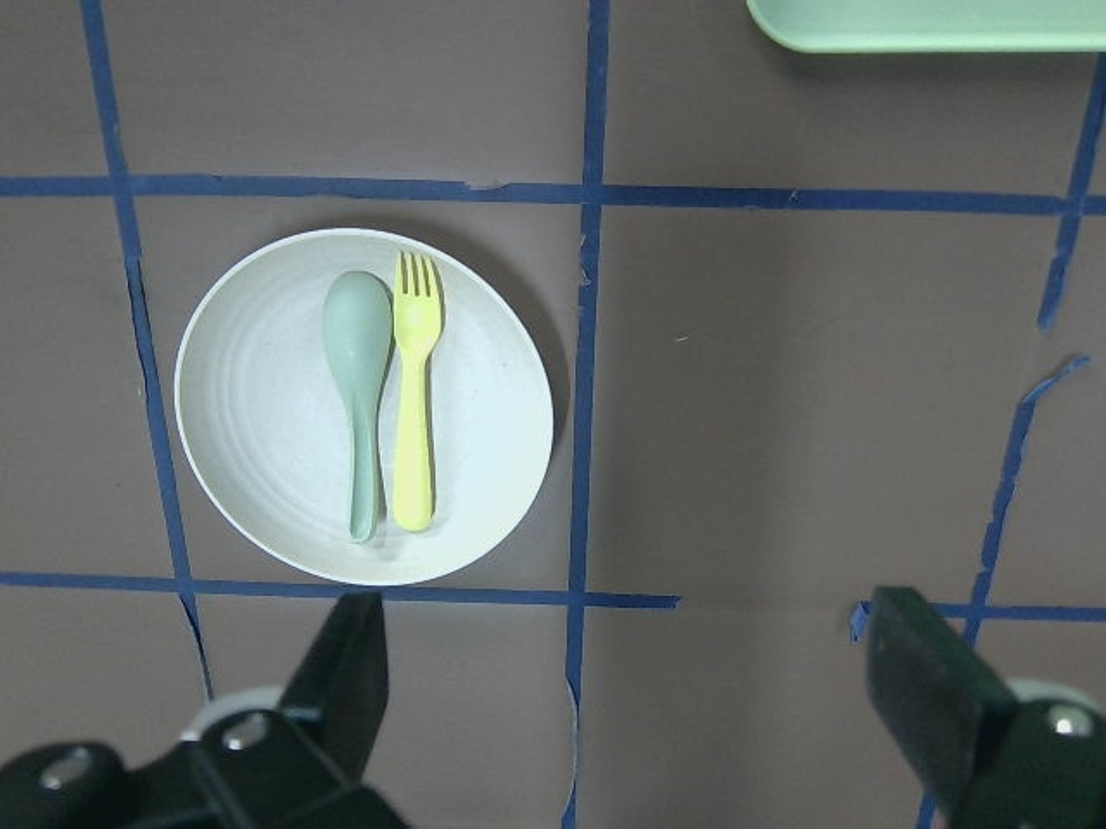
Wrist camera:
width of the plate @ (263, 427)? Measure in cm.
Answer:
~19.6 cm
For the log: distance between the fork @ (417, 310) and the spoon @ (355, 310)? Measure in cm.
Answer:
~3.1 cm
